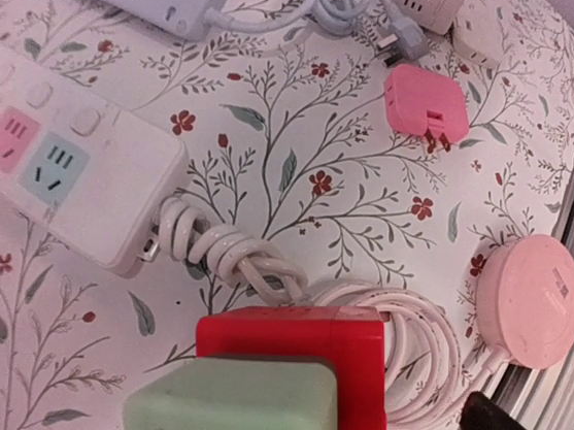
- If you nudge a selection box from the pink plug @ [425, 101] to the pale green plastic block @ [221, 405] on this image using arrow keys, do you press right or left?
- left
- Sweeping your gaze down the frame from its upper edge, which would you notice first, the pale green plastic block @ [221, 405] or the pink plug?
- the pink plug
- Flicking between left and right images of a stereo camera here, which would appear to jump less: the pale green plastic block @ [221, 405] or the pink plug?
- the pink plug
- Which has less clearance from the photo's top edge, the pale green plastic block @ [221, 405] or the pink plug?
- the pink plug
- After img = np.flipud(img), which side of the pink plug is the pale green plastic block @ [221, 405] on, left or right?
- left
